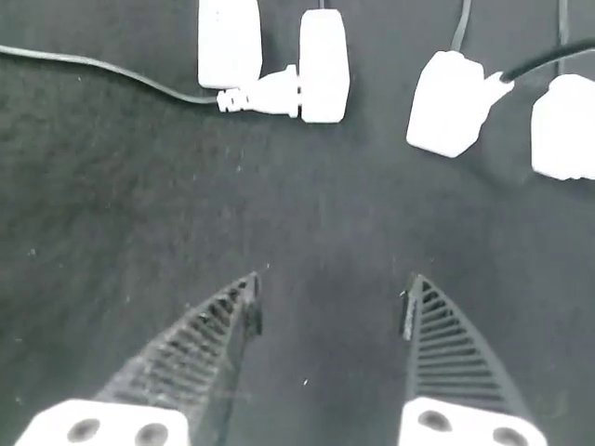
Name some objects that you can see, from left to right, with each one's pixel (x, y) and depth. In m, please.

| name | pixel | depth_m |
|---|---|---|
| white extension cord socket | [230, 48] | 0.197 |
| white power plug | [276, 93] | 0.198 |
| white extension cord socket | [321, 85] | 0.194 |
| gray cable | [459, 34] | 0.229 |
| white extension cord socket | [562, 128] | 0.207 |
| gray cable | [563, 30] | 0.242 |

